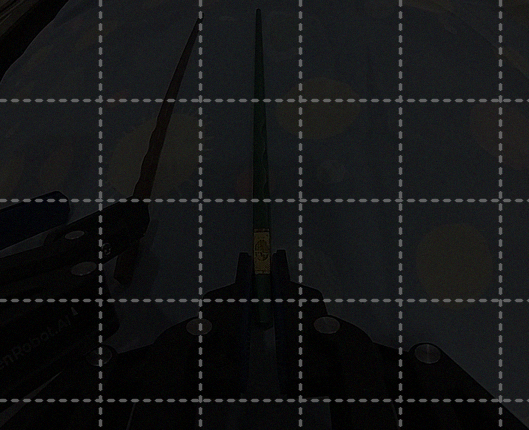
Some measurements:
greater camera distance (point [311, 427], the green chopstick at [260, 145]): the green chopstick at [260, 145]
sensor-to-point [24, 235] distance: 13.5 cm
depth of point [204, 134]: 17.5 cm
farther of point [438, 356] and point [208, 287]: point [208, 287]
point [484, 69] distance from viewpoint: 15.9 cm
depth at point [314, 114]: 16.7 cm
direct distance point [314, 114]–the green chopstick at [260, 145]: 3.6 cm
